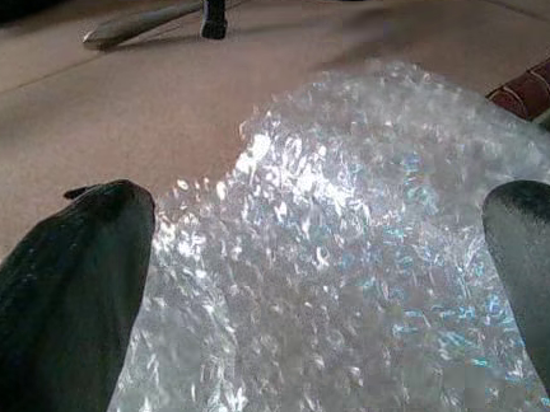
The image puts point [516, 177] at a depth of 12.9 centimetres.
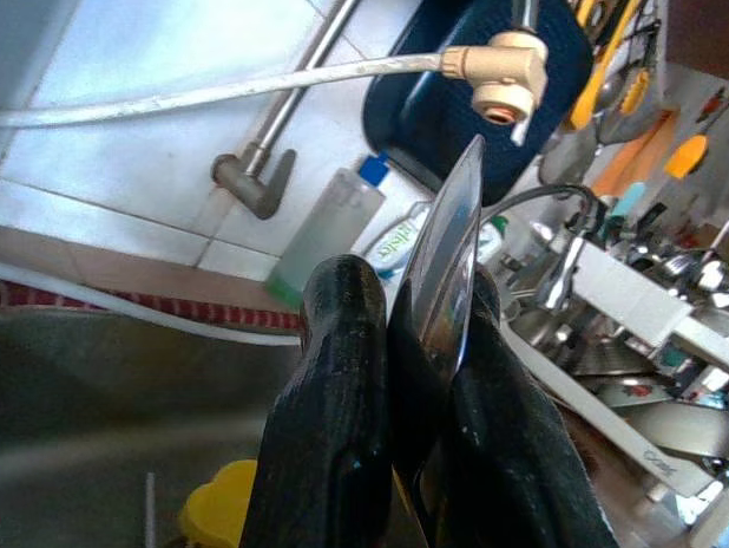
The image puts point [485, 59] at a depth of 31.9 centimetres.
